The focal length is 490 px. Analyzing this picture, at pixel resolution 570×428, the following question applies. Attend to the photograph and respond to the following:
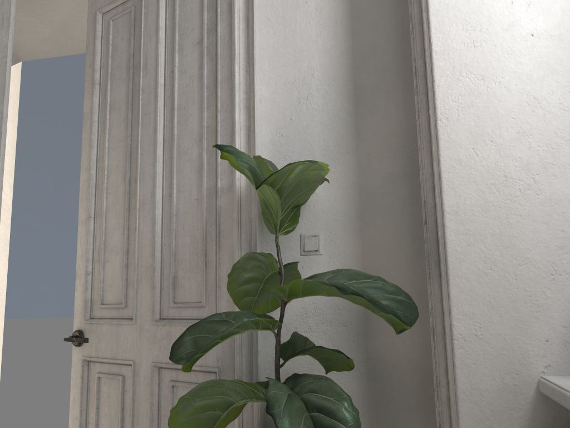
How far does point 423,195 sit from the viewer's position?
150cm

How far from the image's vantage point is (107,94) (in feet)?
8.17

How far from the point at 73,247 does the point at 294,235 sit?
4372 cm

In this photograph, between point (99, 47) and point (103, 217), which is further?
point (99, 47)

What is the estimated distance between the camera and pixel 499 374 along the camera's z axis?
1.28 m

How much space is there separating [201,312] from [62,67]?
41322 mm

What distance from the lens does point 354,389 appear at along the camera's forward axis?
5.57 feet

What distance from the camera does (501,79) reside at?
4.58 feet

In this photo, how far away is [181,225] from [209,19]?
0.90 metres

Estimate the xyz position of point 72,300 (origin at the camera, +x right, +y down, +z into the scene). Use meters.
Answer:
(-17.89, 6.87, 41.48)

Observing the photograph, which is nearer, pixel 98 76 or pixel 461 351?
pixel 461 351

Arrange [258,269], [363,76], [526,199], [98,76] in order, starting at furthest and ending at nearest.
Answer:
[98,76] > [363,76] > [258,269] > [526,199]

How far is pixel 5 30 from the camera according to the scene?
89.2 inches

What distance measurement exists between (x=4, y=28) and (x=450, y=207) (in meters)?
2.14

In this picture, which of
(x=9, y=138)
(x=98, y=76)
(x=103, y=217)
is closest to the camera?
(x=103, y=217)

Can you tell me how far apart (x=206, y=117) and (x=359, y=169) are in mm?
702

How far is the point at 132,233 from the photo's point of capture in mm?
2264

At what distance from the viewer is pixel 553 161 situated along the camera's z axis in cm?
134

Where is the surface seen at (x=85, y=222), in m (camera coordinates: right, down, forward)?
(-0.99, 0.02, 2.45)

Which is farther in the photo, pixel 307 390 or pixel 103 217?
pixel 103 217

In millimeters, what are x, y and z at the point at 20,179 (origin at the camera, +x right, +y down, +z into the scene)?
(-21238, -3140, 39691)

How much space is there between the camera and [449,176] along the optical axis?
1.38 meters

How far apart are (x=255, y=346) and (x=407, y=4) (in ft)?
4.57
